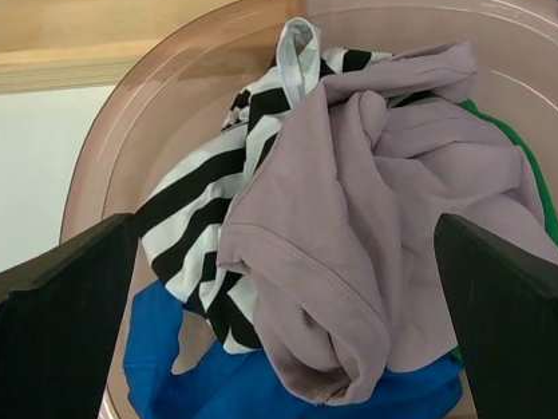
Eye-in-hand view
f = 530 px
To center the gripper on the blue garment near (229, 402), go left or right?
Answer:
It's left for the blue garment.
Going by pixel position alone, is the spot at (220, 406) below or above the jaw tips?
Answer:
The spot at (220, 406) appears below the jaw tips in the image.
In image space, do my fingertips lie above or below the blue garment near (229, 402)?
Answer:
In the camera image, the fingertips are above the blue garment near (229, 402).
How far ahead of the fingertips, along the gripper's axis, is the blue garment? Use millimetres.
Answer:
18mm more.
